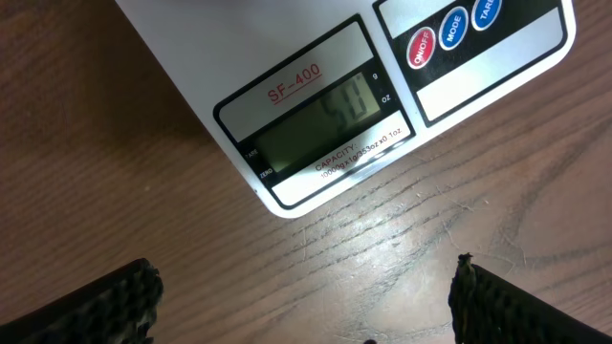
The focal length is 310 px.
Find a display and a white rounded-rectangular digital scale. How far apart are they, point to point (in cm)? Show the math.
Display: at (332, 116), depth ≈ 13.0 cm
White rounded-rectangular digital scale: at (323, 82), depth ≈ 12.4 cm
Gap in the image plane ≈ 1.3 cm
Depth gap = 13.0 − 12.4 = 0.6 cm
Distance = √(gap in the image plane² + depth gap²) = √(1.3² + 0.6²) = 1.4 cm
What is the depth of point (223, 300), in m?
0.173
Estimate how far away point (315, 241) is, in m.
0.166
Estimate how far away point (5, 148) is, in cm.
14.4
